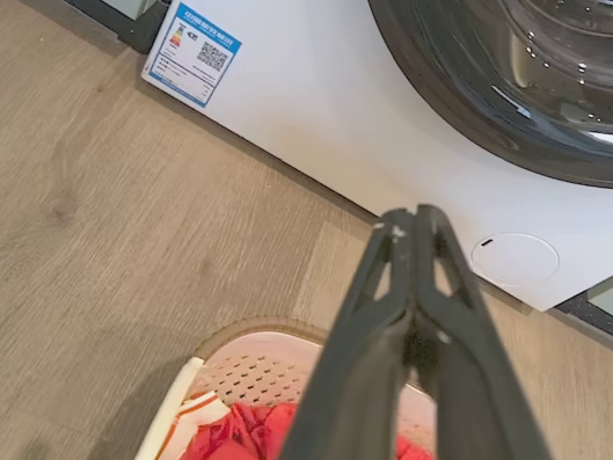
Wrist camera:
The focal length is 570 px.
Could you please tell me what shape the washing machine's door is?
Round
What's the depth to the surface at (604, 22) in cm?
44.7 centimeters
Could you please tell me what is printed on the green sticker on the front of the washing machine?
The sticker is actually blue and white rather than green, and it has a QR code printed on it.
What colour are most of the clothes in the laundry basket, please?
Most of the clothes in the basket are red.
